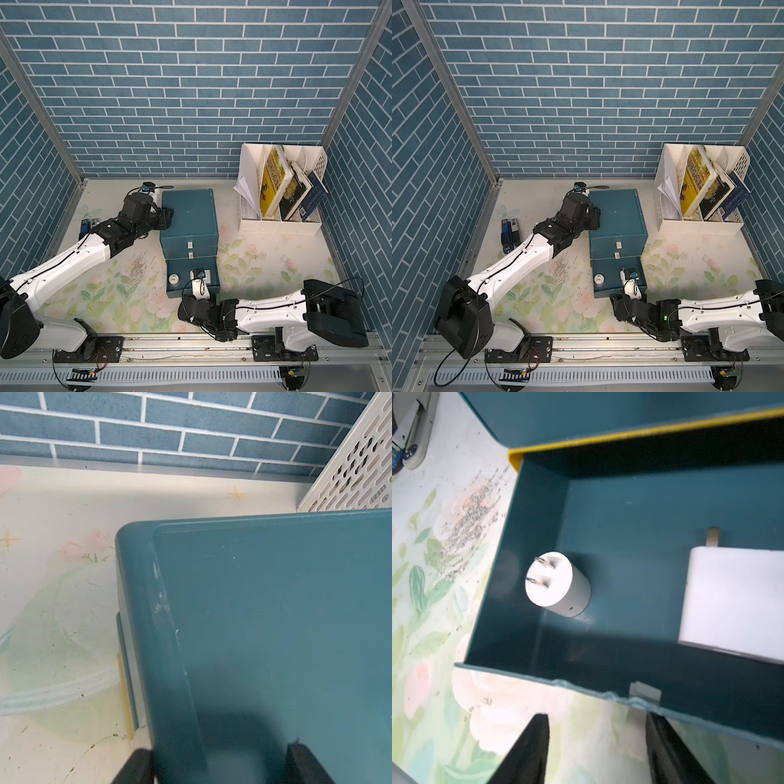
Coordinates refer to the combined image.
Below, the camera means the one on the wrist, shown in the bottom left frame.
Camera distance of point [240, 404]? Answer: roughly 41.5 cm
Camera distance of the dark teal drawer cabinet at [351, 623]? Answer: roughly 12.6 cm
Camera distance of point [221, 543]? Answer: roughly 13.5 cm
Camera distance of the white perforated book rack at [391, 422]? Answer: roughly 31.1 cm
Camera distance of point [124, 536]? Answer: roughly 13.0 cm
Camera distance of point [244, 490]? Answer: roughly 49.1 cm
